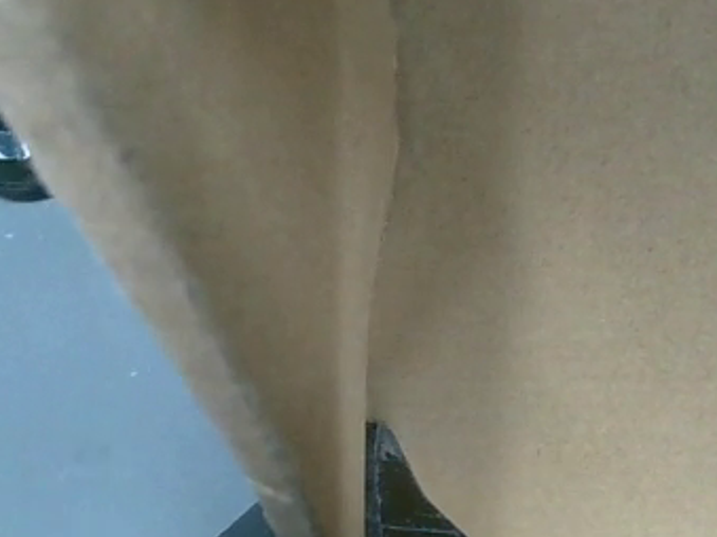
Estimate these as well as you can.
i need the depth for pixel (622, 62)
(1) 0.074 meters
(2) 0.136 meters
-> (2)
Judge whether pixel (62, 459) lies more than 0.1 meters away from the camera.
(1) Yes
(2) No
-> (1)
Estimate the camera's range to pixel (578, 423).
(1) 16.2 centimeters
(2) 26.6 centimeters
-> (1)
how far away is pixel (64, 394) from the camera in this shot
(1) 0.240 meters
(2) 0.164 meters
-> (1)
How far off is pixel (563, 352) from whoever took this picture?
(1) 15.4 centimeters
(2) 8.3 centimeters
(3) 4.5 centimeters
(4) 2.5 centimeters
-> (1)
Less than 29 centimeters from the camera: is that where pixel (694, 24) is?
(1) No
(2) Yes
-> (2)
